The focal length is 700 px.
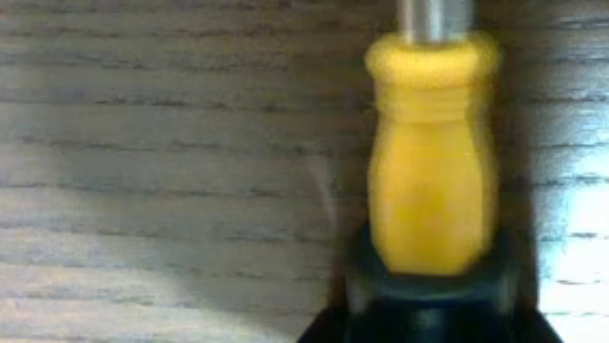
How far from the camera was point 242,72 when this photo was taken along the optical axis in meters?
0.080

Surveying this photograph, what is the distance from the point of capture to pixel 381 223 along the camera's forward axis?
0.260 feet

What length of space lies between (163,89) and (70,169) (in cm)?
1.7

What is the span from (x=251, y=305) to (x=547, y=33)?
0.054 m

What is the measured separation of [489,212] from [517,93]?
0.54 inches

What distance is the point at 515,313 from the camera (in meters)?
0.088

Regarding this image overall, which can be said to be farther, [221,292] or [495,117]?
[221,292]

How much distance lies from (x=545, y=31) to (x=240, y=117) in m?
0.036

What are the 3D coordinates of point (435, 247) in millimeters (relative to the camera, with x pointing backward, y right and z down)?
(-77, 14, 8)

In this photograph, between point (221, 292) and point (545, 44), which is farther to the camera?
point (221, 292)

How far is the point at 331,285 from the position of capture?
9.6cm

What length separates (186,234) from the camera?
9.5cm

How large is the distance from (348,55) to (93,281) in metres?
0.049

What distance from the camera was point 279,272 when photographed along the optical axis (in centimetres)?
9.6

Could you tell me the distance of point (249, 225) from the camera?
92 mm

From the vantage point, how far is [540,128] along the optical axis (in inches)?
3.04

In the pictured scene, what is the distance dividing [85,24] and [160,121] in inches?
0.53

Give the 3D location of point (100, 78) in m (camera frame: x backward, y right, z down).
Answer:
(-0.084, -0.023, -0.011)

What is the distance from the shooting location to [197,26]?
7.8cm

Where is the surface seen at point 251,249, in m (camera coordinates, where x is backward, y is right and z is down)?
(-0.094, -0.006, 0.010)
